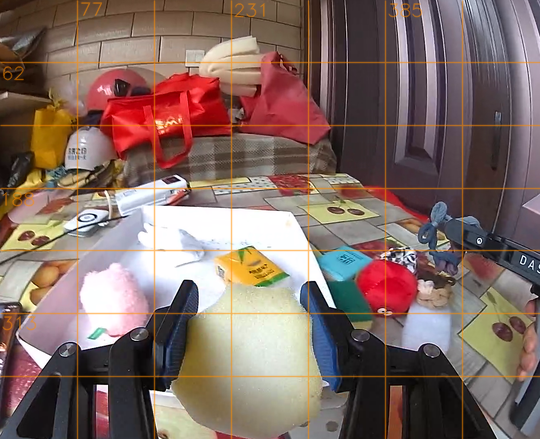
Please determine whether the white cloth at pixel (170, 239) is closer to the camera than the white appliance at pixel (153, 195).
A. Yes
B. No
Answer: A
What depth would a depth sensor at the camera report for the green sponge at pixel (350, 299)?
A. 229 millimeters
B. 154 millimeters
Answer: A
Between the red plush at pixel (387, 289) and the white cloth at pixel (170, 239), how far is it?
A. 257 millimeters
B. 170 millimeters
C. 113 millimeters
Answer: A
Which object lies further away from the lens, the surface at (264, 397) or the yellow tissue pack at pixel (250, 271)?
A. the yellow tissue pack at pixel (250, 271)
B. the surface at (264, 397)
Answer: A
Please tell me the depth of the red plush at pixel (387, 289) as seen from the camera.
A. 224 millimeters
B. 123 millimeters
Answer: A
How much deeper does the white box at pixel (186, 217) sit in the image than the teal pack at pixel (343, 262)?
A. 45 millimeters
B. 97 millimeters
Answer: B
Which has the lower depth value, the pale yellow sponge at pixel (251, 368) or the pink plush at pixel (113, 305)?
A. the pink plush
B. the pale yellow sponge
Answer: B
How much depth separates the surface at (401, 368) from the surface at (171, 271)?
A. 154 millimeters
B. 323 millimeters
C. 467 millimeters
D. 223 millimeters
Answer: D
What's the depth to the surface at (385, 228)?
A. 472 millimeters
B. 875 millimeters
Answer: A
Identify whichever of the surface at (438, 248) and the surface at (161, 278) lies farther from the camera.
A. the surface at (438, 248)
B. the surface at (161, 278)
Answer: A
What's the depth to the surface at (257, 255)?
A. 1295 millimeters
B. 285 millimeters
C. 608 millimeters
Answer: B
